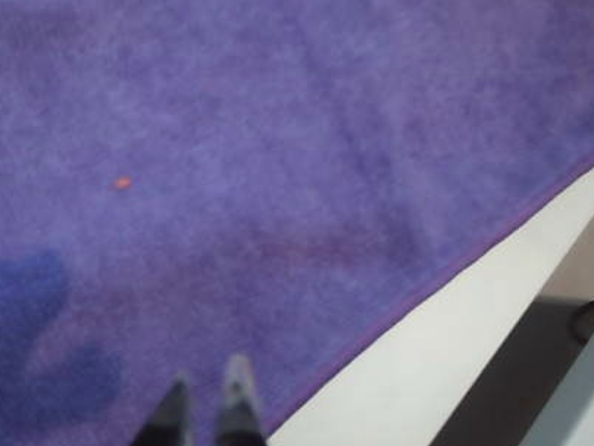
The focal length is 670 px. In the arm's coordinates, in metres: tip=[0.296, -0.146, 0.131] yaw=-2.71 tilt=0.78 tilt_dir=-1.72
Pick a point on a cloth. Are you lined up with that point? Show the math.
Cloth: at (235, 124)
Spot straight below the gripper: (65, 317)
Offset right in the picture ≈ 0.047 m
Offset up in the picture ≈ 0.055 m
Picture right, in the arm's axes = (cos(yaw), sin(yaw)) = (cos(-2.71), sin(-2.71)) = (-0.908, -0.418)
Picture up, in the arm's axes = (-sin(yaw), cos(yaw)) = (0.418, -0.908)
Move = offset right * picture right + offset up * picture up = 0.047 * (-0.908, -0.418) + 0.055 * (0.418, -0.908) = (-0.020, -0.070) m
New position = tip + move = (0.296, -0.146) + (-0.020, -0.070) = (0.276, -0.216) m
Length of the move = sqrt((-0.020)^2 + (-0.070)^2) = 0.073 m
Lined up (within 0.02 m)? 0.073 >= 0.02, so no
